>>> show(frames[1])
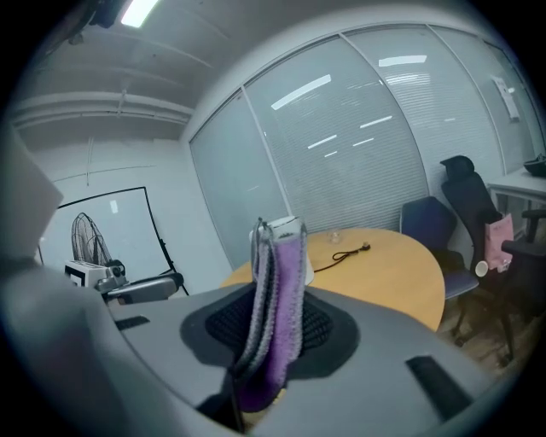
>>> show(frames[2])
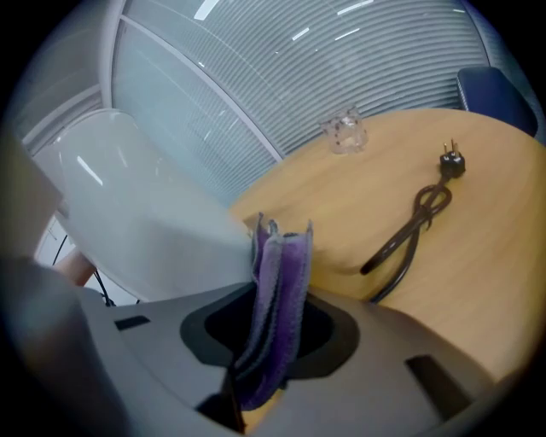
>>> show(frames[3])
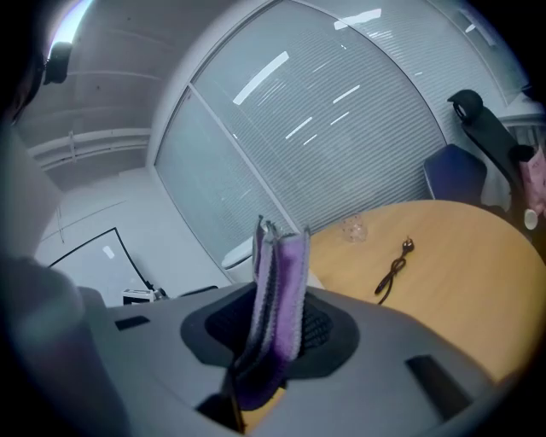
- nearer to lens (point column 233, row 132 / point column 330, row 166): Point column 330, row 166.
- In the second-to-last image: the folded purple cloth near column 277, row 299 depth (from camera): 3 inches.
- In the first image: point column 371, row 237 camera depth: 23 inches.
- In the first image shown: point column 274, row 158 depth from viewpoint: 40 inches.
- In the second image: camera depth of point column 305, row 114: 17 inches.
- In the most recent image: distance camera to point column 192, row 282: 46 inches.
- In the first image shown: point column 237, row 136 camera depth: 45 inches.
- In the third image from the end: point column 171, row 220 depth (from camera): 51 inches.
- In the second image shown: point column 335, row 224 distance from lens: 6 inches.
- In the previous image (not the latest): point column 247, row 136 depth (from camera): 23 inches.
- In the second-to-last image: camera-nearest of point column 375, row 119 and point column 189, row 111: Point column 375, row 119.
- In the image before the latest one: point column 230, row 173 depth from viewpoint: 32 inches.
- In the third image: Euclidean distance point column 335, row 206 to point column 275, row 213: 15 inches.
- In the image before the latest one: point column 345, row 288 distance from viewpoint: 4 inches.
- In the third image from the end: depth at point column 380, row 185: 28 inches.
